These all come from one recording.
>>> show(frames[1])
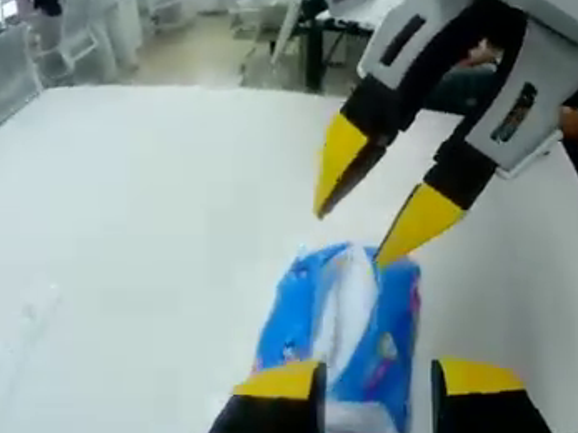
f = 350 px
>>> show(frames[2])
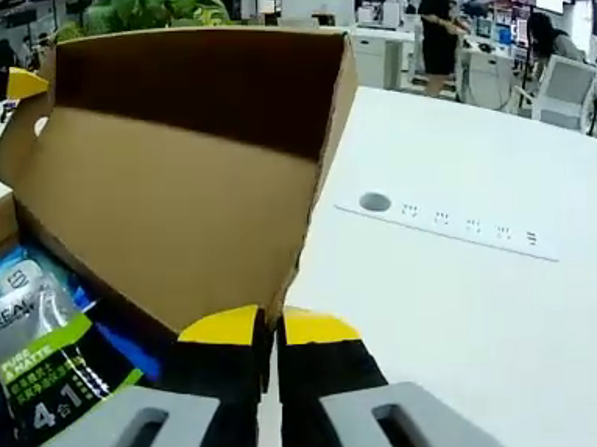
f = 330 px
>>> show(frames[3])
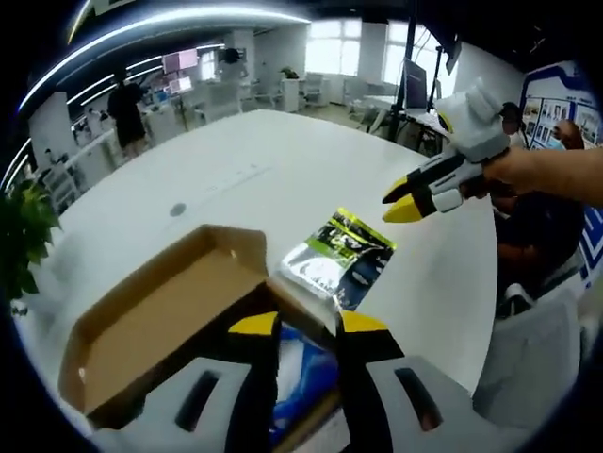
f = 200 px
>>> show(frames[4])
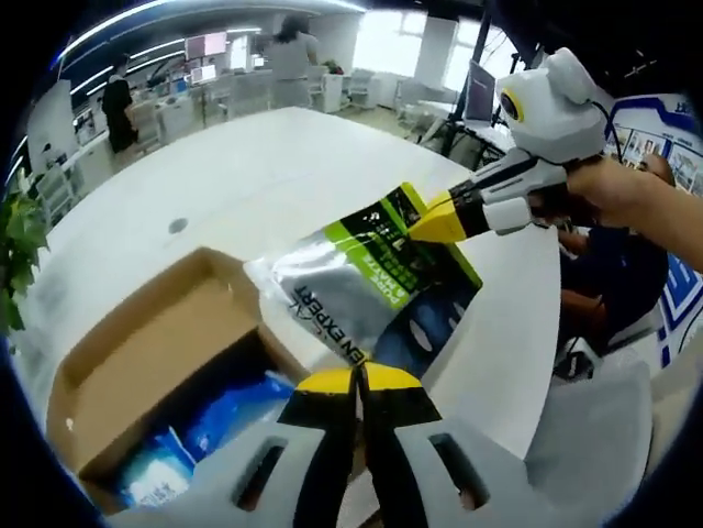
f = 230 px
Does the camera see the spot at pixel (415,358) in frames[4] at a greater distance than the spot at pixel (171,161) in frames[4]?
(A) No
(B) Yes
(A) No
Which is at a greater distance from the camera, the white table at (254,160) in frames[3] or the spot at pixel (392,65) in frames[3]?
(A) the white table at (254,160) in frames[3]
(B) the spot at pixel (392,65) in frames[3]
(B) the spot at pixel (392,65) in frames[3]
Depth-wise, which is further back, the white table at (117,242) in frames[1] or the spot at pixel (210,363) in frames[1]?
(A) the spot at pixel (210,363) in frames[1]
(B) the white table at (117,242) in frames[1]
(B) the white table at (117,242) in frames[1]
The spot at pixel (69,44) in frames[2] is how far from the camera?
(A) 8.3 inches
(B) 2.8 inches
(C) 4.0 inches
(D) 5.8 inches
(A) 8.3 inches
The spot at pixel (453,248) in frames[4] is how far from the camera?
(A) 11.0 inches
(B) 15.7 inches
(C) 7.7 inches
(C) 7.7 inches
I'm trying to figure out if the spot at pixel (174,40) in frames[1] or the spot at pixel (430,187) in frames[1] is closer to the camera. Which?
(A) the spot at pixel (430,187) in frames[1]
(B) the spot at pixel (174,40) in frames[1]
(A) the spot at pixel (430,187) in frames[1]
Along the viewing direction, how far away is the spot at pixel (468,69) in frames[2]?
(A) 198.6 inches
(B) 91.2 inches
(B) 91.2 inches
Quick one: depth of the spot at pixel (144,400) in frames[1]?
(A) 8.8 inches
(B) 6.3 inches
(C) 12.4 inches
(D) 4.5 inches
(A) 8.8 inches
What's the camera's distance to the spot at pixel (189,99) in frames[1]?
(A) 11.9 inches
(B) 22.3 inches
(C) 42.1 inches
(B) 22.3 inches
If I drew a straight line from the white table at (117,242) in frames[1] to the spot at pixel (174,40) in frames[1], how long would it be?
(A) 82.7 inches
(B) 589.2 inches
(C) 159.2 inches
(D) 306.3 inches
(C) 159.2 inches
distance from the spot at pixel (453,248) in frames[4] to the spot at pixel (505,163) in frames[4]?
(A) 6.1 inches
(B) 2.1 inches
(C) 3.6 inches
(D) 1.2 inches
(C) 3.6 inches
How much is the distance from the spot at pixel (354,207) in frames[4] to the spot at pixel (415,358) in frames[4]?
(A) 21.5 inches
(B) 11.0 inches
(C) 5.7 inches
(B) 11.0 inches
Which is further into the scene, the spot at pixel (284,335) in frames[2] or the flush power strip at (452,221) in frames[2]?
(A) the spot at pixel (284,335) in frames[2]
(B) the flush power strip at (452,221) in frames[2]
(B) the flush power strip at (452,221) in frames[2]
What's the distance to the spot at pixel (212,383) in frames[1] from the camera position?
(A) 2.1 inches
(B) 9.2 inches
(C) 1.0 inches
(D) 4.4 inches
(B) 9.2 inches
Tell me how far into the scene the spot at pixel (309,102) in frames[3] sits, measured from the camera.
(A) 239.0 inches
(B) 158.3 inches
(B) 158.3 inches
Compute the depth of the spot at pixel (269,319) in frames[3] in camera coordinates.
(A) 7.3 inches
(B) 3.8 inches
(B) 3.8 inches
